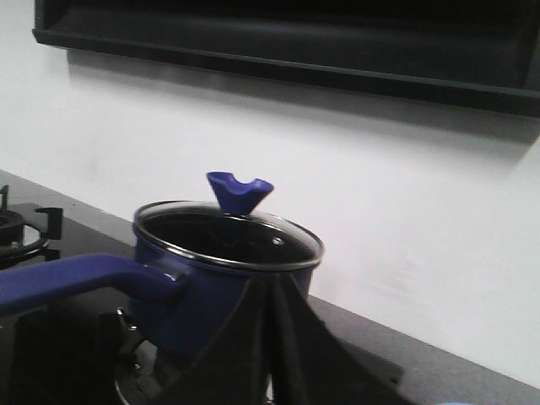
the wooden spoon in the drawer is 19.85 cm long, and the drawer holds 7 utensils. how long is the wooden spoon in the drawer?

the wooden spoon is 19.85 cm long.

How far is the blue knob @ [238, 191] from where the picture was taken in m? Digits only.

0.348

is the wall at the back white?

yes, the wall at the back is white.

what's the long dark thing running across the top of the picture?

a black shelf or hood

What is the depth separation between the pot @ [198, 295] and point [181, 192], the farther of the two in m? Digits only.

0.460

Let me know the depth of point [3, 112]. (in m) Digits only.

0.987

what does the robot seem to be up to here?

it looks like it's doing a kitchen task with the cookware on the stove, maybe handling a lid.

